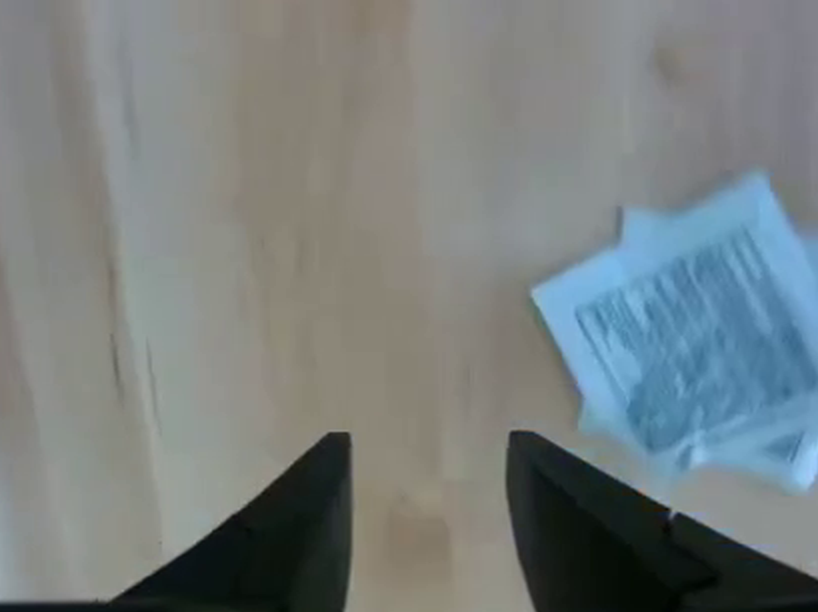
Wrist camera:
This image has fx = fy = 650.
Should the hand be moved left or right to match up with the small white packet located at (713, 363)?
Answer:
right
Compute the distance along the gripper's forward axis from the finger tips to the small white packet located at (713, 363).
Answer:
2.9 centimetres
